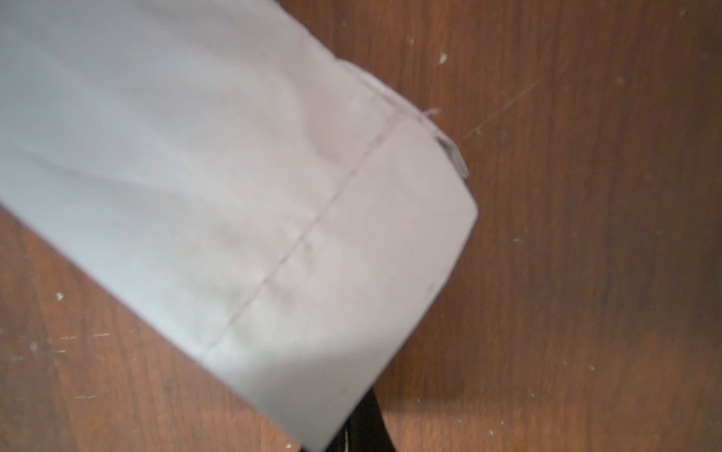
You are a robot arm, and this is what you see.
(1) Would the surface at (622, 149) be more than 20 centimetres from the camera in this shot?
(1) No (2) Yes
Solution: (1) No
(2) Would you say the surface at (605, 242) lies more than 4.1 centimetres from where the camera is?
(1) No (2) Yes
Solution: (2) Yes
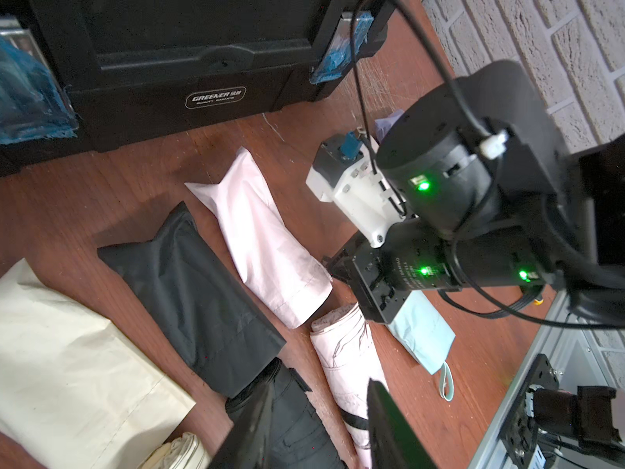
(3) Would the surface at (439, 276) be more than 30 centimetres from the camera in this shot?
(1) No (2) Yes
Solution: (1) No
(4) Would you say the surface at (473, 380) lies more than 90 centimetres from where the camera is?
(1) No (2) Yes
Solution: (1) No
